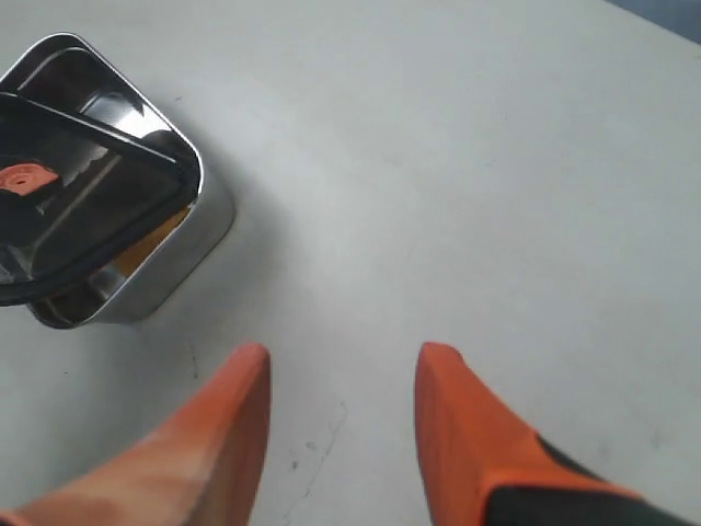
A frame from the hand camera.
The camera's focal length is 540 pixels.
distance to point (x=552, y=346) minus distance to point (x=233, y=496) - 22.2 cm
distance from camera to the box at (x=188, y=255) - 38.2 cm
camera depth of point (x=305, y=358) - 35.4 cm
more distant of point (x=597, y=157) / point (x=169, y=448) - Point (x=597, y=157)
